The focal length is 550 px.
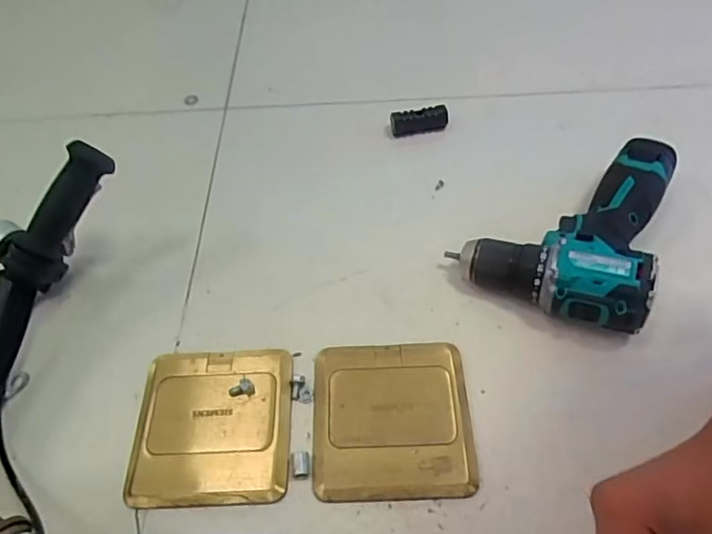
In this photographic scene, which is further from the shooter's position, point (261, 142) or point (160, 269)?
point (261, 142)

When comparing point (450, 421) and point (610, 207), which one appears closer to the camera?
point (450, 421)

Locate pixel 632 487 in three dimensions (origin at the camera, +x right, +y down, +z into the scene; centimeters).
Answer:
(14.4, 11.5, 28.5)

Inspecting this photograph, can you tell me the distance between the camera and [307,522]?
381mm

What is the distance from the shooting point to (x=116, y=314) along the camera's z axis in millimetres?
493

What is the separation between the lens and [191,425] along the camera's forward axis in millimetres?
419

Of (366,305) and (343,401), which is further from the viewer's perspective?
(366,305)

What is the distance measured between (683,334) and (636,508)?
22.4 cm

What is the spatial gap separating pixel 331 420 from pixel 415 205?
249mm

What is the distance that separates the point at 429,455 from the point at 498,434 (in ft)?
0.186

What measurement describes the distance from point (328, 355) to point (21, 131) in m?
0.478

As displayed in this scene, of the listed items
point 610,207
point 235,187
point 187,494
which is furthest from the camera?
point 235,187

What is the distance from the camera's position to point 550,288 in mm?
436

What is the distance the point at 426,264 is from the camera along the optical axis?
20.12 inches

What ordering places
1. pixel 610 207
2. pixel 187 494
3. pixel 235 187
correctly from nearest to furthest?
pixel 187 494 < pixel 610 207 < pixel 235 187

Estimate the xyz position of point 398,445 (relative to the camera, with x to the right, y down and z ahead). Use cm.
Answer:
(3.1, 13.1, 40.2)

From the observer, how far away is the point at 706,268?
495 millimetres

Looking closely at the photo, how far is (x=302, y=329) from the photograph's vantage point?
1.529 ft

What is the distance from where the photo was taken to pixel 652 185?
1.613 ft

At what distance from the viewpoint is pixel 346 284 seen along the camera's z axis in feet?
1.643

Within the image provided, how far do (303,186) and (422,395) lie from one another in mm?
270

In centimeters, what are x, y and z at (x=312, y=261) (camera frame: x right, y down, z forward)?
(-4.1, -0.5, 51.9)
